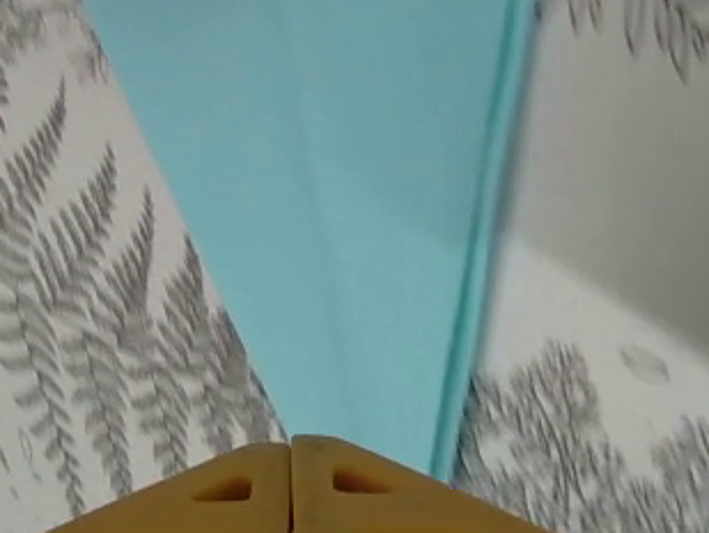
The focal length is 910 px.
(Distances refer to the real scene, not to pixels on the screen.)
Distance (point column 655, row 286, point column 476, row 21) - 3.9 cm
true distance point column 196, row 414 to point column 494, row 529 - 10.5 cm
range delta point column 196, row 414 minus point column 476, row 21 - 5.8 cm
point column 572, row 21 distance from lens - 10.9 cm
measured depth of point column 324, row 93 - 13.2 cm
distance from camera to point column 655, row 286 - 11.2 cm
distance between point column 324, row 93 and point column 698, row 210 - 5.4 cm
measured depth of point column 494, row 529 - 7.6 cm
